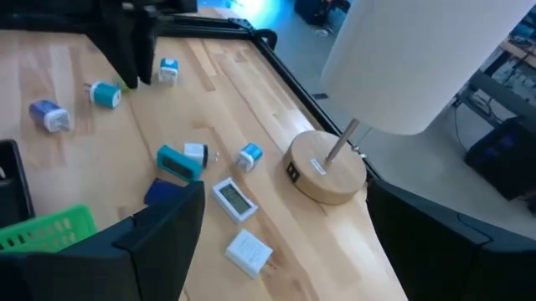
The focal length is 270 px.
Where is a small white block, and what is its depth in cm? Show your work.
Position in the image: (248, 252)
Endpoints: (233, 241), (263, 265)
Size in pixels = √((263 − 233)² + (265 − 241)²) = 38 px
Real size ≈ 4.5 cm
Distance = focal length × real size ÷ size in pixels = 270 × 4.5 ÷ 38 = 32.0 cm
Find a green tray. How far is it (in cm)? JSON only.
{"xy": [45, 233], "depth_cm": 25.8}
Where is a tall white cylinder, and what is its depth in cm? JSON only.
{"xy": [414, 45], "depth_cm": 25.3}
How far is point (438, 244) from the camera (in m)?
0.070
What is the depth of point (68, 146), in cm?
36.7
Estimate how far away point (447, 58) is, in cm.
25.5
